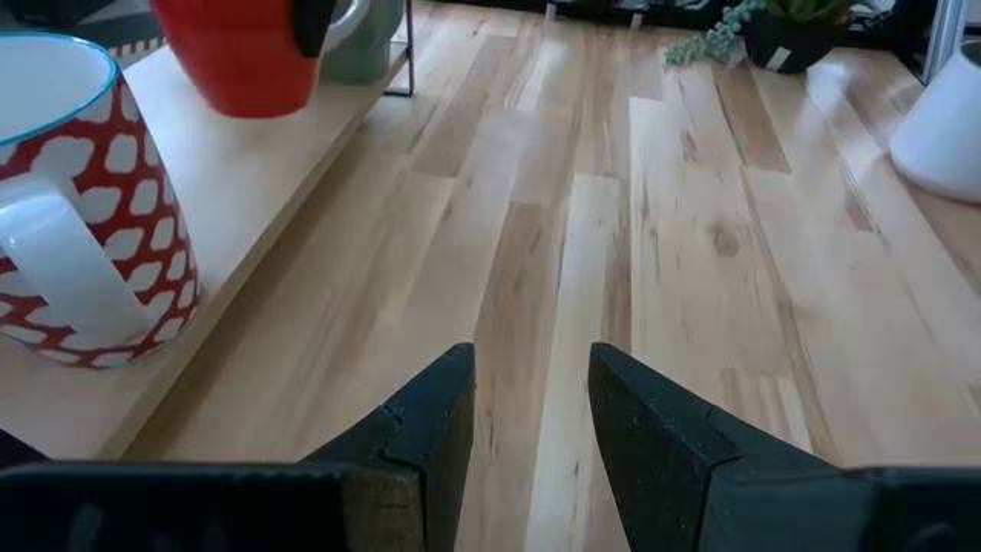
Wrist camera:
Prompt: Under the convention that brightness falls off with distance from the lens in a depth image, which object shows up more dimly, the white handle seen at (49,244) or the red mug seen at (250,45)?
Response: the red mug

Prompt: Suppose a cable pulls the red mug seen at (250,45) and the white handle seen at (49,244) toward the lens at the same speed. Does the white handle seen at (49,244) arrive first?
Response: yes

Prompt: Suppose a robot must pull the red-patterned mug seen at (100,290), not push it, so it lines up with the image centre. Which side of the red-patterned mug seen at (100,290) should the gripper hold, left or right?
Response: right

